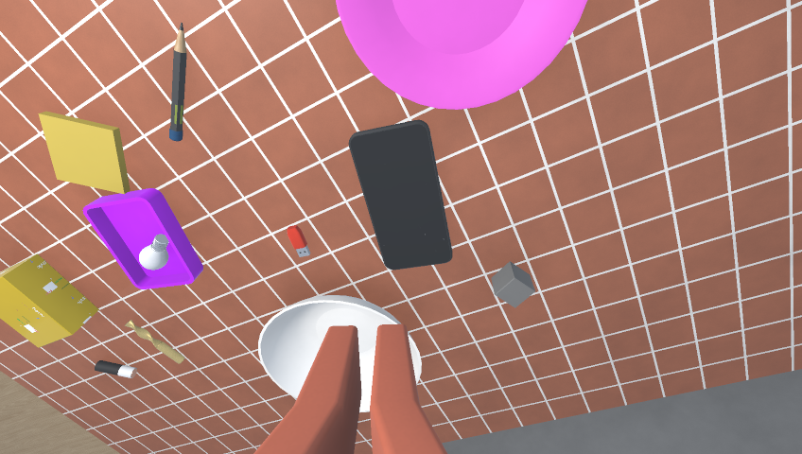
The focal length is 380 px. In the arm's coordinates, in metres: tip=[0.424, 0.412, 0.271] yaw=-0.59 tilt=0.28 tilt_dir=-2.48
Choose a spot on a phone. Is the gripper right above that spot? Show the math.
Phone: at (403, 194)
Going straight down, the gripper lands at: (412, 115)
Offset right in the picture ≈ -0.009 m
Offset up in the picture ≈ -0.072 m
Picture right, in the arm's axes = (cos(yaw), sin(yaw)) = (cos(-0.59), sin(-0.59)) = (0.831, -0.556)
Picture up, in the arm's axes = (-sin(yaw), cos(yaw)) = (0.556, 0.831)
Move = offset right × picture right + offset up × picture up = -0.009 × (0.831, -0.556) + (-0.072) × (0.556, 0.831) = (-0.048, -0.055) m
New position = tip + move = (0.424, 0.412) + (-0.048, -0.055) = (0.376, 0.357) m
Length of the move = √((-0.048)² + (-0.055)²) = 0.073 m
Lined up (within 0.02 m)? 0.073 ≥ 0.02, so no
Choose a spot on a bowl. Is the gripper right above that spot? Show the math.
Bowl: at (306, 332)
Going straight down, the gripper lands at: (412, 115)
Offset right in the picture ≈ -0.135 m
Offset up in the picture ≈ -0.265 m
Picture right, in the arm's axes = (cos(yaw), sin(yaw)) = (cos(-0.59), sin(-0.59)) = (0.831, -0.556)
Picture up, in the arm's axes = (-sin(yaw), cos(yaw)) = (0.556, 0.831)
Move = offset right × picture right + offset up × picture up = -0.135 × (0.831, -0.556) + (-0.265) × (0.556, 0.831) = (-0.260, -0.145) m
New position = tip + move = (0.424, 0.412) + (-0.260, -0.145) = (0.164, 0.267) m
Length of the move = √((-0.260)² + (-0.145)²) = 0.298 m
Lined up (within 0.02 m)? 0.298 ≥ 0.02, so no
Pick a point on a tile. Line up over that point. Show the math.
Tile: at (85, 152)
Going straight down, the gripper lands at: (412, 115)
Offset right in the picture ≈ -0.313 m
Offset up in the picture ≈ -0.031 m
Picture right, in the arm's axes = (cos(yaw), sin(yaw)) = (cos(-0.59), sin(-0.59)) = (0.831, -0.556)
Picture up, in the arm's axes = (-sin(yaw), cos(yaw)) = (0.556, 0.831)
Move = offset right × picture right + offset up × picture up = -0.313 × (0.831, -0.556) + (-0.031) × (0.556, 0.831) = (-0.277, 0.148) m
New position = tip + move = (0.424, 0.412) + (-0.277, 0.148) = (0.147, 0.560) m
Length of the move = √((-0.277)² + 0.148²) = 0.314 m
Lined up already (within 0.02 m)? 0.314 ≥ 0.02, so no
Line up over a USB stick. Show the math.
USB stick: at (298, 240)
Going straight down, the gripper lands at: (412, 115)
Offset right in the picture ≈ -0.121 m
Offset up in the picture ≈ -0.127 m
Picture right, in the arm's axes = (cos(yaw), sin(yaw)) = (cos(-0.59), sin(-0.59)) = (0.831, -0.556)
Picture up, in the arm's axes = (-sin(yaw), cos(yaw)) = (0.556, 0.831)
Move = offset right × picture right + offset up × picture up = -0.121 × (0.831, -0.556) + (-0.127) × (0.556, 0.831) = (-0.171, -0.038) m
New position = tip + move = (0.424, 0.412) + (-0.171, -0.038) = (0.253, 0.374) m
Length of the move = √((-0.171)² + (-0.038)²) = 0.175 m
Lined up already (within 0.02 m)? 0.175 ≥ 0.02, so no
